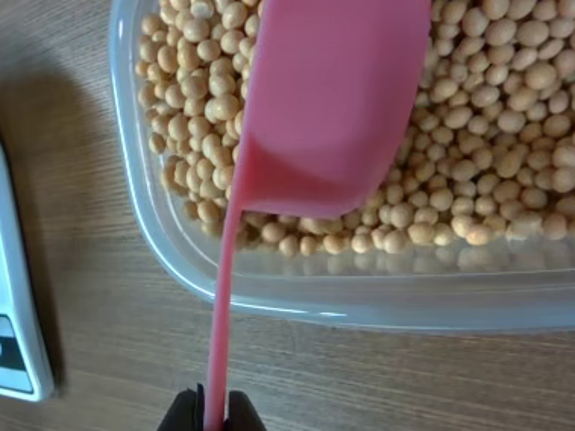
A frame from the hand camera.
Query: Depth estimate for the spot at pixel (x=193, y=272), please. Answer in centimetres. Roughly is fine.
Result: 15
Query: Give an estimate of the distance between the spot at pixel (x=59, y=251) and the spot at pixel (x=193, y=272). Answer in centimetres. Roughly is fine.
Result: 17
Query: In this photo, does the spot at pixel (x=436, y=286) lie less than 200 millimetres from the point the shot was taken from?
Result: yes
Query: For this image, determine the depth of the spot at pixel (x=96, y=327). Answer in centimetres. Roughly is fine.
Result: 27
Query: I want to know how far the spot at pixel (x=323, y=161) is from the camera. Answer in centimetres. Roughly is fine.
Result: 11
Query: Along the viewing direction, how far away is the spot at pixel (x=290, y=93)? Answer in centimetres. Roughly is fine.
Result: 11
